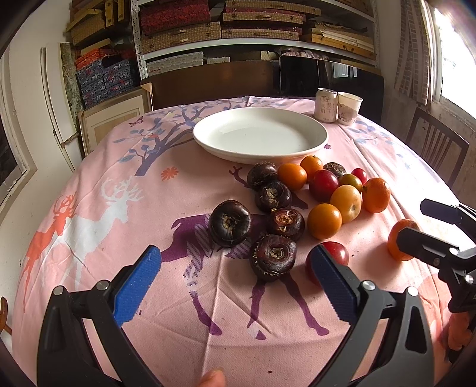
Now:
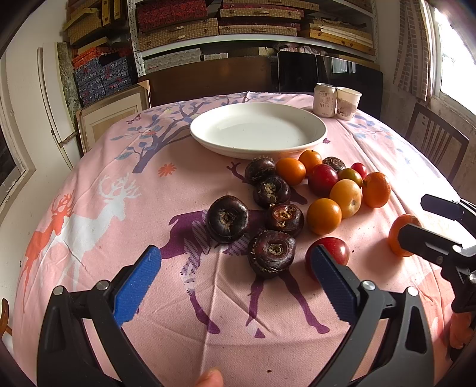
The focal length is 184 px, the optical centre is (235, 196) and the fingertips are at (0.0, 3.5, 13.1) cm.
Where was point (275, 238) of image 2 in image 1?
[276, 243]
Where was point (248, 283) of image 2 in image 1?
[250, 286]
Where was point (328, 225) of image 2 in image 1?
[328, 230]
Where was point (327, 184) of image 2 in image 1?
[328, 189]
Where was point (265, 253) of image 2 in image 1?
[267, 257]
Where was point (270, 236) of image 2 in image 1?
[272, 240]
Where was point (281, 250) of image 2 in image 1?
[282, 254]
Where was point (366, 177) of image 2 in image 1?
[366, 183]
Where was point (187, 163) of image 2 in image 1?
[190, 167]
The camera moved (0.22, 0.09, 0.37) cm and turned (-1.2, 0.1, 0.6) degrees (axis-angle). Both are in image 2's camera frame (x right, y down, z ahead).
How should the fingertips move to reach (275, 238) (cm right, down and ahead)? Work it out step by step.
In image 1: (276, 243)
Lens distortion: small
Corrected for the turn = (276, 243) rotated by (1.2, -0.1, -0.6) degrees = (276, 238)
Disparity in x = 276 - 275 = 1 px, too small to triangulate
Estimated depth: about 15.5 cm
Right of the camera: about 3.5 cm
Down from the camera: about 3.7 cm
From the fingertips = (right, down, depth) - fingertips = (3.5, 3.7, 15.5) - (0.0, 3.5, 13.1) = (3.5, 0.2, 2.4) cm
If I closed now, would that point be between the fingertips? no
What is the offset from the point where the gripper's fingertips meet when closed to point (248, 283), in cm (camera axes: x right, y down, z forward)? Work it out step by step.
In image 1: (250, 286)
Lens distortion: small
Corrected for the turn = (250, 286) rotated by (1.2, -0.1, -0.6) degrees = (250, 281)
Disparity in x = 250 - 248 = 2 px, too small to triangulate
Estimated depth: about 14.6 cm
Right of the camera: about 1.1 cm
Down from the camera: about 7.6 cm
From the fingertips = (right, down, depth) - fingertips = (1.1, 7.6, 14.6) - (0.0, 3.5, 13.1) = (1.1, 4.1, 1.5) cm
If I closed now, would that point be between the fingertips? no
